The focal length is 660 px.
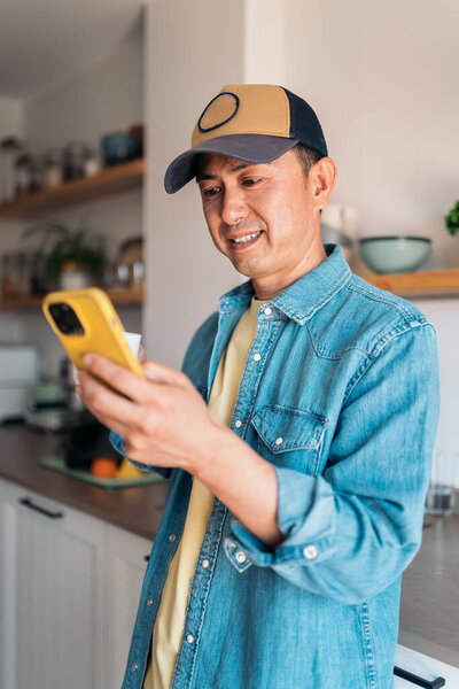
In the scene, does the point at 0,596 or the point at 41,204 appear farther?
the point at 41,204

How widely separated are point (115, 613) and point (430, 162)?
1.40 meters

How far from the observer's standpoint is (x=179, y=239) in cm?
225

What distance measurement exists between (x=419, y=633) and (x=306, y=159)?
724 mm

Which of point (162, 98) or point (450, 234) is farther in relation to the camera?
point (162, 98)

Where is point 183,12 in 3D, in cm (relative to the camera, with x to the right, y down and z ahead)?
(-16, -112, 222)

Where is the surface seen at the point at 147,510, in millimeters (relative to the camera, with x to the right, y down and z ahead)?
(-208, 420, 1667)

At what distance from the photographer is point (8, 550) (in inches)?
83.4

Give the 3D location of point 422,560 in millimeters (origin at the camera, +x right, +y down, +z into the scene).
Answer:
(381, 427, 1300)

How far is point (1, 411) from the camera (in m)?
3.09

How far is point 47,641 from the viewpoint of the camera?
75.7 inches

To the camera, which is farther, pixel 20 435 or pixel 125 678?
pixel 20 435

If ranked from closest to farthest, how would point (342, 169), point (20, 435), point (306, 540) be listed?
1. point (306, 540)
2. point (342, 169)
3. point (20, 435)

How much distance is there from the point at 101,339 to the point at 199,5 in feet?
6.18

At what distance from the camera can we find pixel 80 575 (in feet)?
5.83

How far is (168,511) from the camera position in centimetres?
105

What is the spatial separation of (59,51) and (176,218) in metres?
1.16

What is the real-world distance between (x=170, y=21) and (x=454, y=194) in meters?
1.24

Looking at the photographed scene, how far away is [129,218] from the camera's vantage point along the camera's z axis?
114 inches

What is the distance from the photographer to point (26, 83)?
327cm

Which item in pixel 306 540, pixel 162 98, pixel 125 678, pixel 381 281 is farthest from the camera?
pixel 162 98

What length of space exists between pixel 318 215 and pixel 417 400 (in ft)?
1.21

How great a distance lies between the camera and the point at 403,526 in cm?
69
